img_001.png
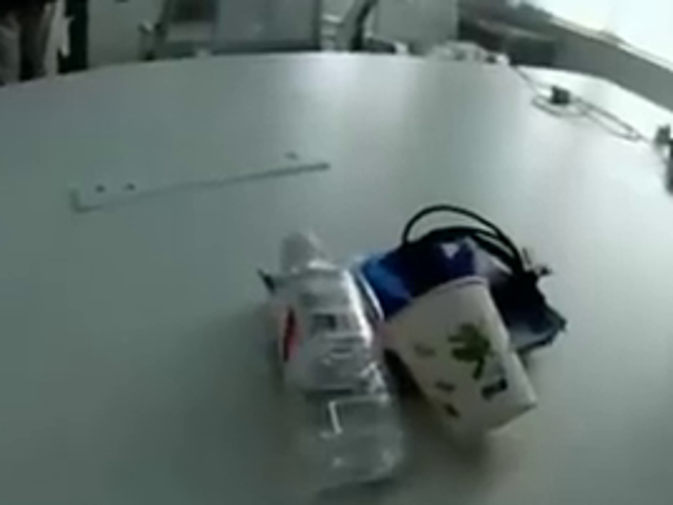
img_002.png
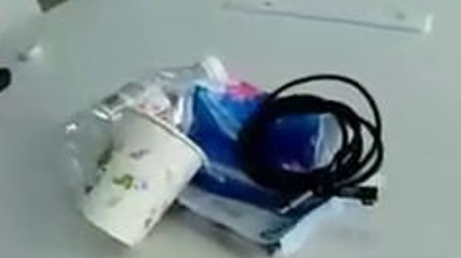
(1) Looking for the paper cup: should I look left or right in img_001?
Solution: right
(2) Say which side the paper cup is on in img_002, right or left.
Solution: left
